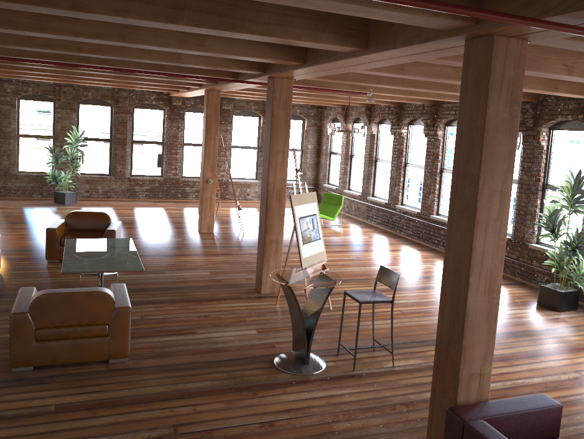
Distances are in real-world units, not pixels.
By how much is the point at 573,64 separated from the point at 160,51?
4.82 metres

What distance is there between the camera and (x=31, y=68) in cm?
1035

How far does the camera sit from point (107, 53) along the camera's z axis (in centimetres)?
672

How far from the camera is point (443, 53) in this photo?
4.42 meters

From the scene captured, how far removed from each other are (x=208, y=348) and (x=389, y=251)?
6.25 metres

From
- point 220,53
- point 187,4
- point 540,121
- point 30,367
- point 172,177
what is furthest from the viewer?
point 172,177

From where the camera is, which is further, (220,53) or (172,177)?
(172,177)

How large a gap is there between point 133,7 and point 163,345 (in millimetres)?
3515

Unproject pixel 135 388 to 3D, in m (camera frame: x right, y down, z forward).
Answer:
(-1.39, 1.50, 5.02)

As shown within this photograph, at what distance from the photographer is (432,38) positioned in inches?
152

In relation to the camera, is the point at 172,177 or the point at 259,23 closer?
the point at 259,23

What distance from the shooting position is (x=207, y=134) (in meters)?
11.7

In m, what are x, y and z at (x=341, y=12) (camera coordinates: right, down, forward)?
(0.31, -1.27, 3.32)

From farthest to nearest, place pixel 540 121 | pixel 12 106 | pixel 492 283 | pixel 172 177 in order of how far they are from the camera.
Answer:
pixel 172 177 → pixel 12 106 → pixel 540 121 → pixel 492 283

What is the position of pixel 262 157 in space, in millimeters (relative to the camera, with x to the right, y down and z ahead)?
(-942, -1946, 17335)

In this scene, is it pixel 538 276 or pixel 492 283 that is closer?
pixel 492 283

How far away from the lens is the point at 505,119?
3.61 m

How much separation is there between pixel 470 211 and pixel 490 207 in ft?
0.44

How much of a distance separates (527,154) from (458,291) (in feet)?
21.7

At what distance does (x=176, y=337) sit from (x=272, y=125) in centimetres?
313

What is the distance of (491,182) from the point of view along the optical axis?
144 inches

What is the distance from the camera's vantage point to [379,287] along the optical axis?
343 inches

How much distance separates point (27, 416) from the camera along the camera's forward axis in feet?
14.7
